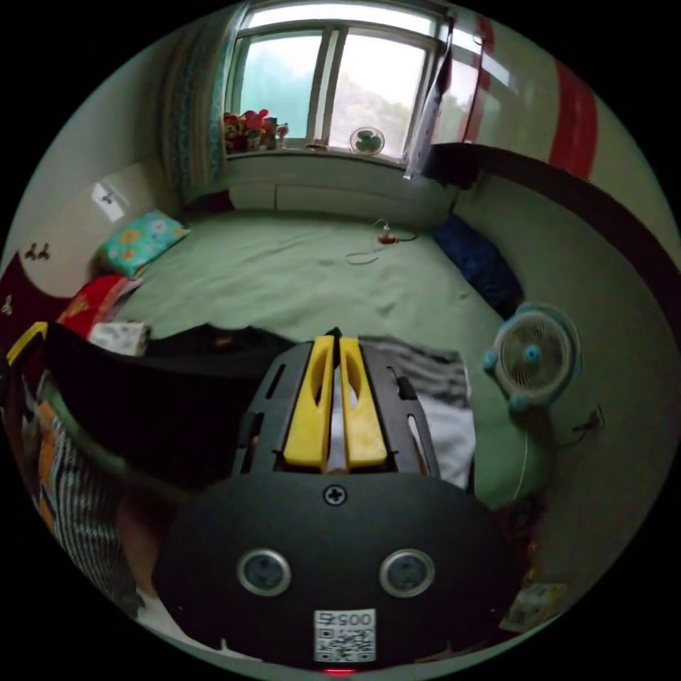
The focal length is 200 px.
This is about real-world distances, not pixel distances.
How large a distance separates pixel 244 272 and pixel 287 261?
0.707 ft

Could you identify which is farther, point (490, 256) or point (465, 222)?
point (465, 222)

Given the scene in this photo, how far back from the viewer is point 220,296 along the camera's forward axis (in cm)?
67.6

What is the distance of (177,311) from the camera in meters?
0.607

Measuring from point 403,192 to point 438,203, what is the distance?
323 millimetres

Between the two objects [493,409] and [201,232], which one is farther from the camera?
[201,232]

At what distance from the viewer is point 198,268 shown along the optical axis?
30.95 inches

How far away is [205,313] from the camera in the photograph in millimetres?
617

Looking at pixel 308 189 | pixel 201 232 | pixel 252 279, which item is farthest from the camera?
pixel 308 189

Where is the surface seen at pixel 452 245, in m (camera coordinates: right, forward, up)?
(0.743, 1.144, 0.685)

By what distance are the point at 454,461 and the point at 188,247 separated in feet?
5.149

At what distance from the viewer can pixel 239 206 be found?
4.286 feet

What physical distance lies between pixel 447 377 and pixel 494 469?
333 mm

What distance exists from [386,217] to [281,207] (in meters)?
0.875

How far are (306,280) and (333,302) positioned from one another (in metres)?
0.178

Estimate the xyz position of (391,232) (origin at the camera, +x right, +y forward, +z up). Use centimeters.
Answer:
(34.6, 129.1, 82.1)

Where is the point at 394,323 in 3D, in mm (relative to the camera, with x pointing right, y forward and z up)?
(184, 698, 78)

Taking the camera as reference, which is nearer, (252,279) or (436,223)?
(252,279)

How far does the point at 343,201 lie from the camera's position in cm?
135.5

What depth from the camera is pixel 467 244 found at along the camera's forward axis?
104.1 centimetres

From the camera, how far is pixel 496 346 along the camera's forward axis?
1.939 feet

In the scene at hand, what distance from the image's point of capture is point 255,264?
33.17 inches

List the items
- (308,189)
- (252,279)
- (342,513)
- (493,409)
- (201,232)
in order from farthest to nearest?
1. (308,189)
2. (201,232)
3. (252,279)
4. (493,409)
5. (342,513)
